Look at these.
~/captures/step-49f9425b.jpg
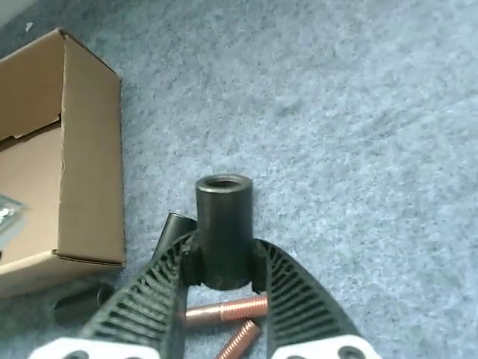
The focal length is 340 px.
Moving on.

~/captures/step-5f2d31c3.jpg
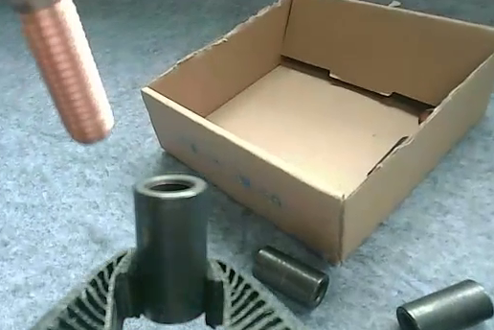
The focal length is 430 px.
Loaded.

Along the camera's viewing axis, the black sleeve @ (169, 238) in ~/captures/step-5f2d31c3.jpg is 11 cm out.
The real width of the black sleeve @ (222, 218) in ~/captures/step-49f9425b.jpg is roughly 2 cm.
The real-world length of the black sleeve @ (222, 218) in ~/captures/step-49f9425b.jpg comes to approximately 4 cm.
